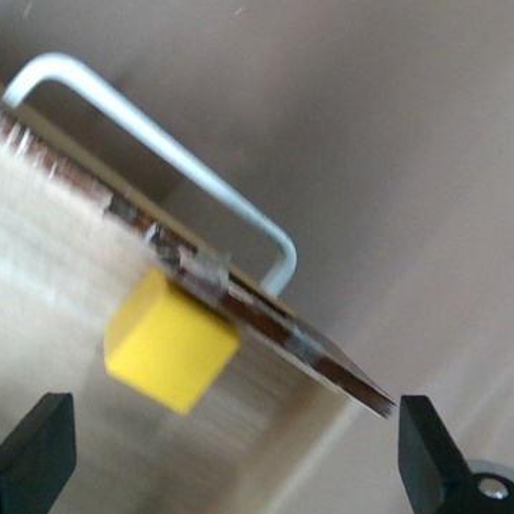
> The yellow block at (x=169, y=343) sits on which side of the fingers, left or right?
Left.
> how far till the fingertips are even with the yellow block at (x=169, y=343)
Approx. 11.3 cm.
